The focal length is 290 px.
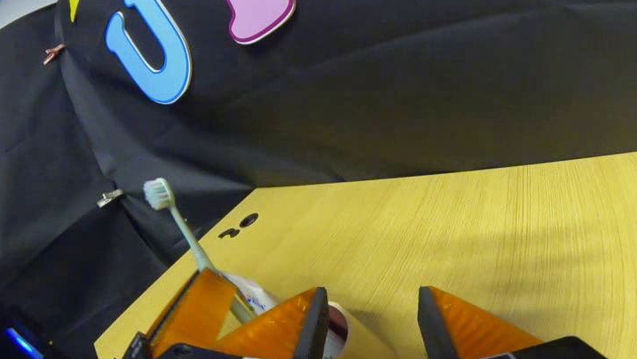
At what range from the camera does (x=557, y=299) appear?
150 mm

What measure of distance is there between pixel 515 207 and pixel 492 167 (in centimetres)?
9.5

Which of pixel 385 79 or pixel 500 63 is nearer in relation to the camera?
pixel 500 63

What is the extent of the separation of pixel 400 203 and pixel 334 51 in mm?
253

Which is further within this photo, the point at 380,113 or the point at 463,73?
the point at 380,113

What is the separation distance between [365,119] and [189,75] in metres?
0.35

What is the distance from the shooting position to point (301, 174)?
594 mm

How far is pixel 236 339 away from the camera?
0.320ft

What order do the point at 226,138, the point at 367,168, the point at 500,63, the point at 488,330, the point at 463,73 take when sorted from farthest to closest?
the point at 226,138 → the point at 367,168 → the point at 463,73 → the point at 500,63 → the point at 488,330

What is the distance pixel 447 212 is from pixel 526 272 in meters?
0.14

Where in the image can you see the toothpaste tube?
[253,298]

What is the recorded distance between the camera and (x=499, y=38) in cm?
20.3

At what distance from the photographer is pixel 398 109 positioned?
0.34 metres

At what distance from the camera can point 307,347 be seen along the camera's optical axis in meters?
0.09

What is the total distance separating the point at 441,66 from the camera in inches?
10.29

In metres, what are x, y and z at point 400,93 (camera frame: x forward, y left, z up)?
(0.318, -0.097, 0.117)

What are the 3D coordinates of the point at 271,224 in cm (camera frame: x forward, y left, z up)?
(56.6, 9.6, -10.3)

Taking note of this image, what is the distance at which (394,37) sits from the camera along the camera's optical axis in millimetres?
261
